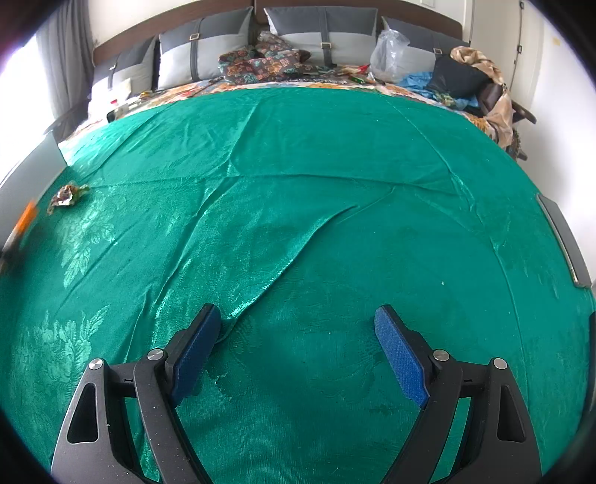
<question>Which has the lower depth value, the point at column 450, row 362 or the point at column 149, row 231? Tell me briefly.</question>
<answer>The point at column 450, row 362, it seems.</answer>
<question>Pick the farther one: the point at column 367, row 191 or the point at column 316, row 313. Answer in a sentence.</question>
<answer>The point at column 367, row 191 is more distant.</answer>
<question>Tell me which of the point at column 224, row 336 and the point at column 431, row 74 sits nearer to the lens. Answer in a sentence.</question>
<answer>The point at column 224, row 336 is nearer the lens.</answer>
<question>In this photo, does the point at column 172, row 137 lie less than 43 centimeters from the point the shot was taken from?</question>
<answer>yes</answer>
